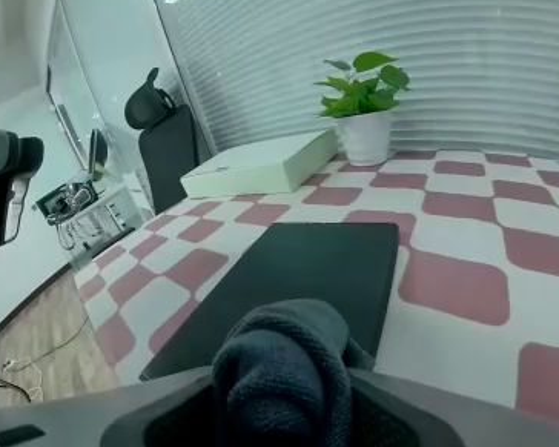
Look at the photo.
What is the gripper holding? A bunched dark knit cloth
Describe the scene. A table with a pink and white checkered covering holds a flat dark rectangular object, a pale closed box and a green plant in a white pot. A bunched dark knit cloth is in the gripper at the bottom of the view. Behind the table are white blinds and a black chair with a headrest, with some equipment and cables off to the left.
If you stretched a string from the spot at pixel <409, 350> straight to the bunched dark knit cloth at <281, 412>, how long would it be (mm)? Looks like 102 millimetres.
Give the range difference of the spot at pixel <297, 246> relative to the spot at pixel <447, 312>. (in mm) 100 millimetres more distance.
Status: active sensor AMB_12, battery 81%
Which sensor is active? AMB_12
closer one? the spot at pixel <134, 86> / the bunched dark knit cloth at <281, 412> The nearer one is the bunched dark knit cloth at <281, 412>.
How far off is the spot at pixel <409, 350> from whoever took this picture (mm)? Close to 119 millimetres.
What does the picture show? A gripper with a dark knit cloth over a checkered table in a room with white blinds.
